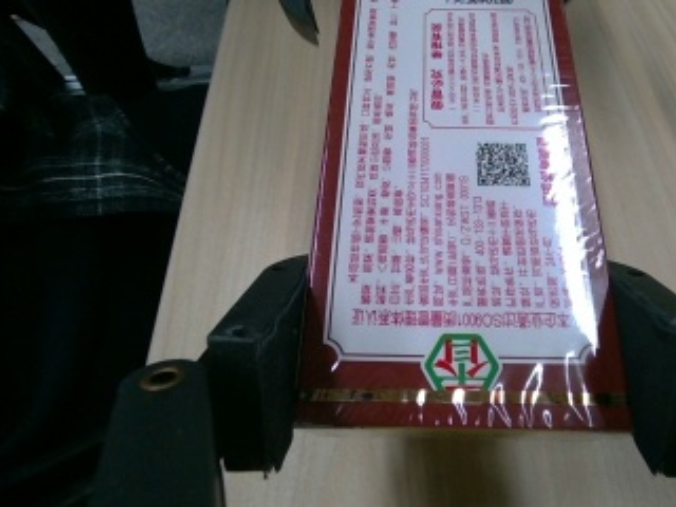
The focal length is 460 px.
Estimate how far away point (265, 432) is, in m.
0.064
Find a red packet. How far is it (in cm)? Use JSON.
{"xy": [459, 336], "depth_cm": 7.5}
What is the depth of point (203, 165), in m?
0.187
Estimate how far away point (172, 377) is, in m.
0.061
